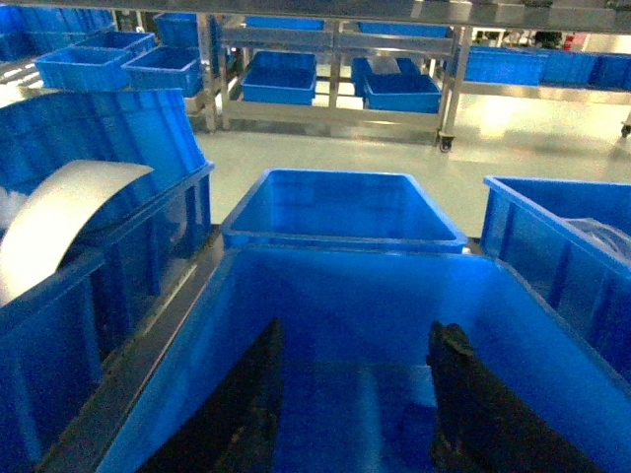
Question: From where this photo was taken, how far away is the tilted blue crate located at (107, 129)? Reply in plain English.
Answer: I'd say 528 millimetres.

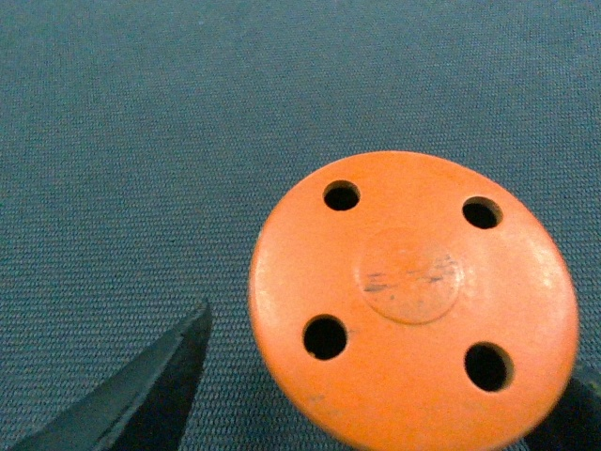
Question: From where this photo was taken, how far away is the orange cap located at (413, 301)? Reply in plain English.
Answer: I'd say 65 millimetres.

